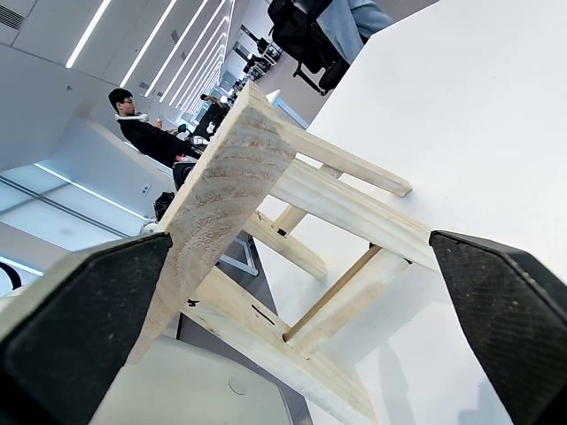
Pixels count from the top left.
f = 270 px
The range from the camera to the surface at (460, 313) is 83 millimetres.
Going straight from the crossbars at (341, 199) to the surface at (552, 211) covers 186 millimetres.
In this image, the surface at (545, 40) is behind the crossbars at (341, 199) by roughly 141 millimetres.
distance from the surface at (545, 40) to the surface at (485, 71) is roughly 67 millimetres
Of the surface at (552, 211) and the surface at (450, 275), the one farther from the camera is the surface at (552, 211).
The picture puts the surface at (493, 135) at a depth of 290 millimetres.
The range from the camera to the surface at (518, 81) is 296 millimetres.
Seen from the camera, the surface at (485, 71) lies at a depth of 346 millimetres.
